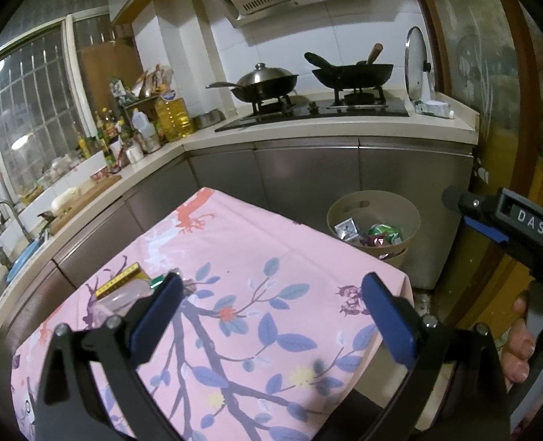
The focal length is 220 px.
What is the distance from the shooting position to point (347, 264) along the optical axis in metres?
0.339

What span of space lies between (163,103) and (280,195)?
2.717 feet

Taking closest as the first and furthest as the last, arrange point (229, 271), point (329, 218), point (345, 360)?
point (345, 360), point (229, 271), point (329, 218)

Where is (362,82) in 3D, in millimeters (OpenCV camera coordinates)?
(317, -482, 606)

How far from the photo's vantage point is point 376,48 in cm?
39.8

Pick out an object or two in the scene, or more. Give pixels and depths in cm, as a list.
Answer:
- plastic bottle (125,296): 31.2 cm
- bench (253,248): 41.4 cm

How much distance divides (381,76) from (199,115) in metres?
1.003

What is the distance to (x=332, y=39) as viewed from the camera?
2.549 ft

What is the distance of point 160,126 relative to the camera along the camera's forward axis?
1054 mm

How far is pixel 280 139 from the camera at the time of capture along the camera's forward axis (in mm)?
704

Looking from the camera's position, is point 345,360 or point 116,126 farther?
point 116,126

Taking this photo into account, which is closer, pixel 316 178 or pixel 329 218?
pixel 329 218

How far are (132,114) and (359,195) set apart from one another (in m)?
1.257

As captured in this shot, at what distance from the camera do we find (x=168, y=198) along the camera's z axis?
0.905 m

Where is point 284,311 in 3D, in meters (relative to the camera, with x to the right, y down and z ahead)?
(0.020, 0.133, 0.302)

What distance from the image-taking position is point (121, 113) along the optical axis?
941 mm

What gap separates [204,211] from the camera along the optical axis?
1.858 feet

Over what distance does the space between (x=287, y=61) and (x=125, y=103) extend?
3.110 ft
